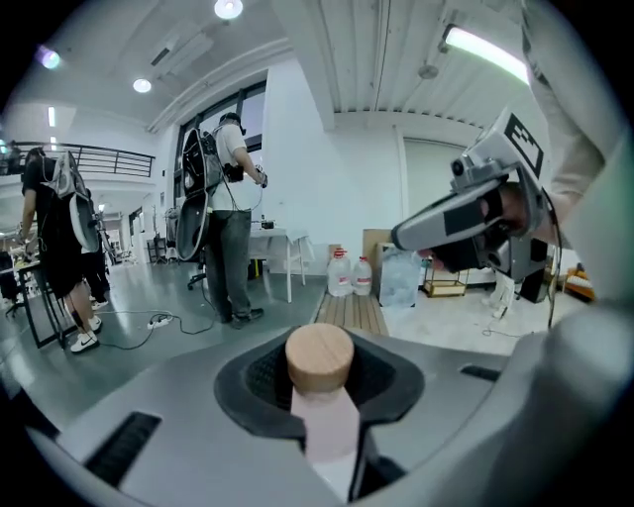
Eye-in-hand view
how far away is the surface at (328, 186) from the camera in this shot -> 231.1 centimetres or so.
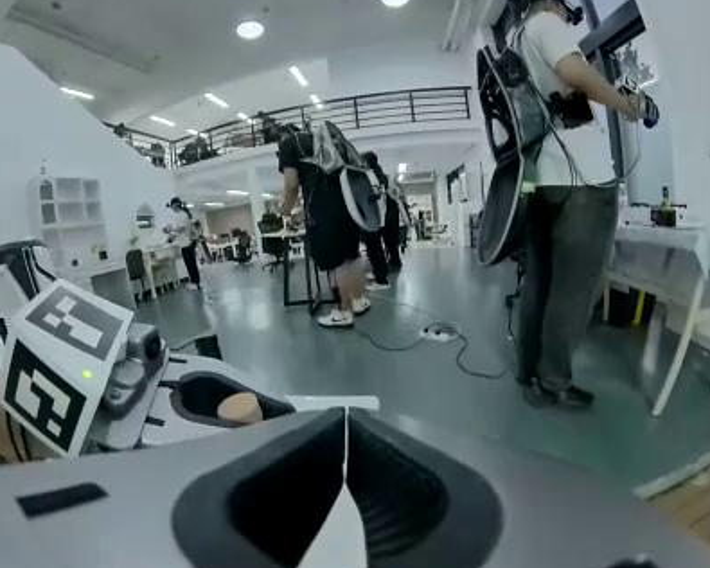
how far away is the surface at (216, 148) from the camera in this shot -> 616.1 centimetres or so.
